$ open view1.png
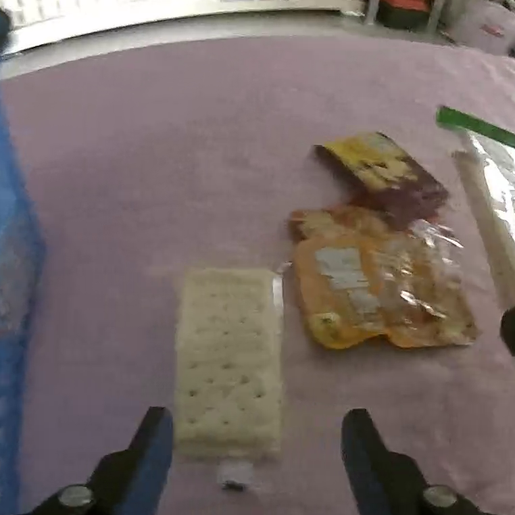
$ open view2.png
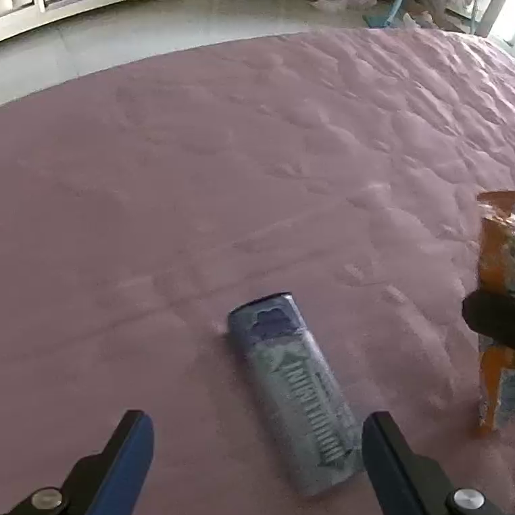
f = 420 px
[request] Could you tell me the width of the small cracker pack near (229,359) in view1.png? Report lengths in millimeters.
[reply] 41 mm
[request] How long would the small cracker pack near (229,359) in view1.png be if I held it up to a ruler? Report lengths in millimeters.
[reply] 91 mm
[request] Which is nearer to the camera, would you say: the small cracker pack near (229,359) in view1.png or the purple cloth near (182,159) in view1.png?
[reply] The small cracker pack
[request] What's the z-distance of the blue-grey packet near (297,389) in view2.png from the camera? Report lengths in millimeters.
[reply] 149 mm
